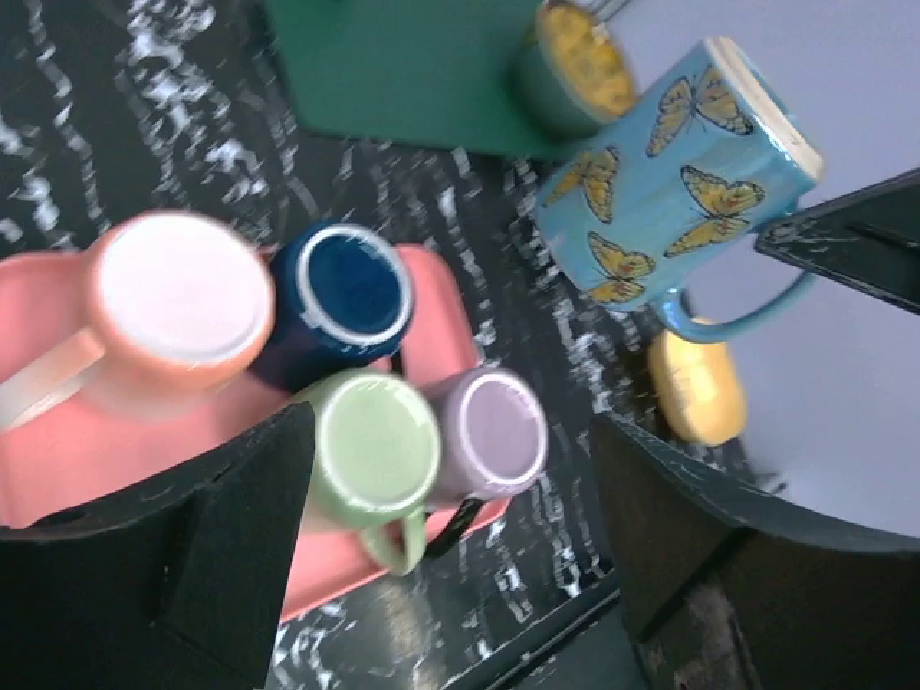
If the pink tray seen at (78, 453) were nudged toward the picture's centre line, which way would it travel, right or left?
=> right
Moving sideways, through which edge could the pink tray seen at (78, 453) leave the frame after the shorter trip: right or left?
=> left
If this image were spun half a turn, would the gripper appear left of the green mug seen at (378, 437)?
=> yes
